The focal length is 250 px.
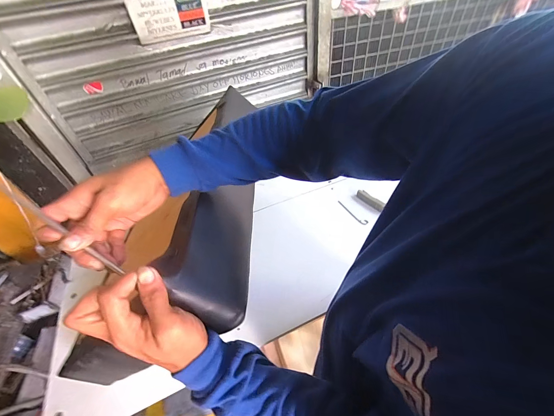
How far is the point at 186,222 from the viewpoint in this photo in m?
0.359

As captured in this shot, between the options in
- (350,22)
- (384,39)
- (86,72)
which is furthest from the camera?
(384,39)

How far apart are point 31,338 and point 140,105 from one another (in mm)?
1392

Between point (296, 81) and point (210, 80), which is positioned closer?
point (210, 80)

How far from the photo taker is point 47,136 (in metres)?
0.749

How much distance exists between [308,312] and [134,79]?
85.7cm

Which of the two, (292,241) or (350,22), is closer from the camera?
(292,241)

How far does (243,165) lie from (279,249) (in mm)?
488

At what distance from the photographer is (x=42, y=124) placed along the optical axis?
28.66 inches

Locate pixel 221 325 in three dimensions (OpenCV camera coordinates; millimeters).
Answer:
(-69, 145, 313)

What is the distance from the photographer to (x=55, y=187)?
945 mm

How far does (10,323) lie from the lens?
902 millimetres

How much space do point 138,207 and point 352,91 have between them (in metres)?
0.289

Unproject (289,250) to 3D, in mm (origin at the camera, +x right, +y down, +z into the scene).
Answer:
(40, 132, 792)

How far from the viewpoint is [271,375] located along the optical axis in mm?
306

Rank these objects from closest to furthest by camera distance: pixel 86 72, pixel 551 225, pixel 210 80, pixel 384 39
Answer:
1. pixel 551 225
2. pixel 86 72
3. pixel 210 80
4. pixel 384 39

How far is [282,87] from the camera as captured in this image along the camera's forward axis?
101.6 cm

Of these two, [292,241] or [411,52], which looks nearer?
[292,241]

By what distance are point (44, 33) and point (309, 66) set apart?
2.676ft

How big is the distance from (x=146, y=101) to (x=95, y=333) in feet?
2.641

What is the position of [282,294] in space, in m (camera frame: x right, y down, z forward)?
(0.016, 0.231, 0.679)

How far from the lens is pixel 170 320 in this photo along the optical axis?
0.238 metres

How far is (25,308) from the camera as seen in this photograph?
0.923m
